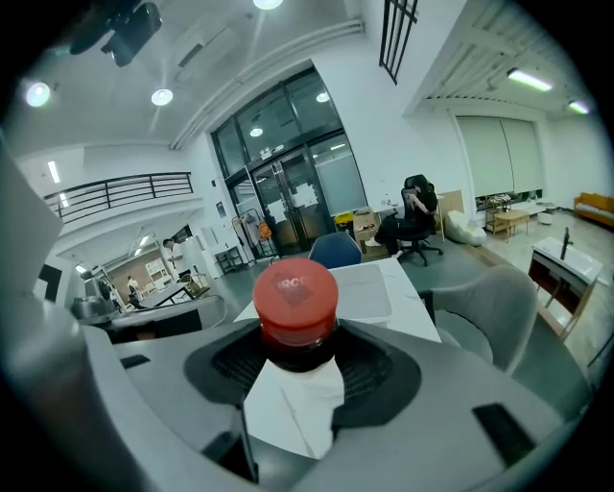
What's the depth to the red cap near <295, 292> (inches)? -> 4.2in.
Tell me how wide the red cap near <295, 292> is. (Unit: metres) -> 0.065m wide.
